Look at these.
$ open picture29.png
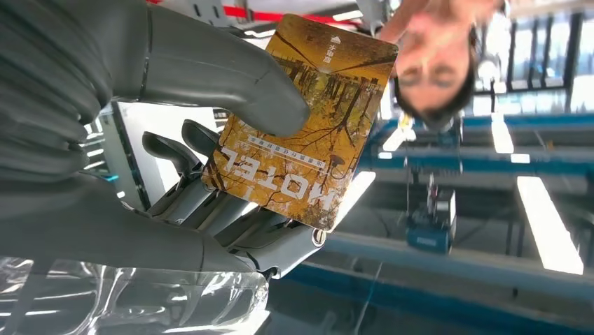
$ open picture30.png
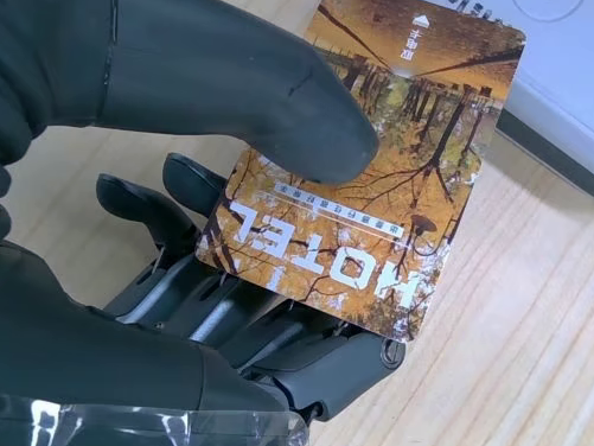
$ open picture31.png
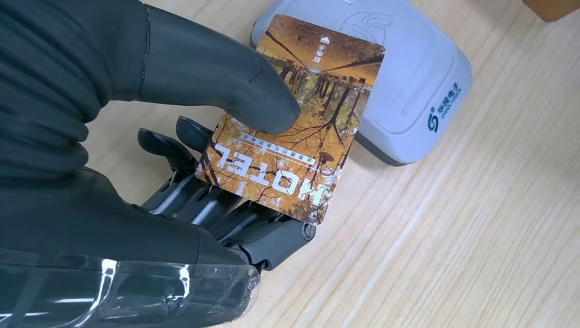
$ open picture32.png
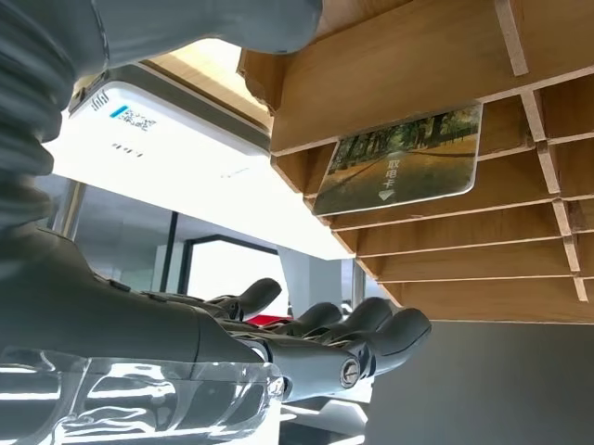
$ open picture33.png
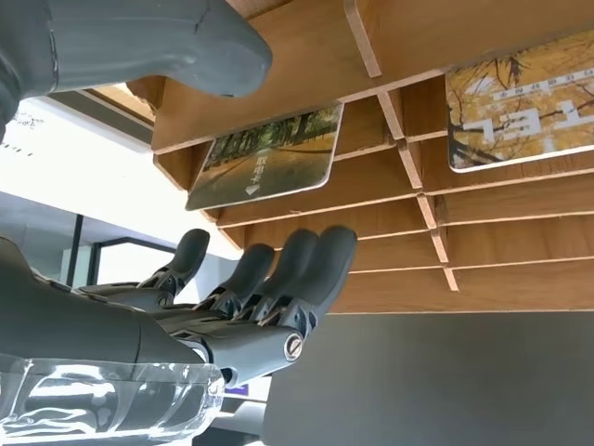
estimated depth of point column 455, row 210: 16.3 cm
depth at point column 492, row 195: 16.0 cm
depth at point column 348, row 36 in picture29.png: 13.1 cm
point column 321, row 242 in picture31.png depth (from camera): 17.3 cm
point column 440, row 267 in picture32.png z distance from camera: 19.6 cm
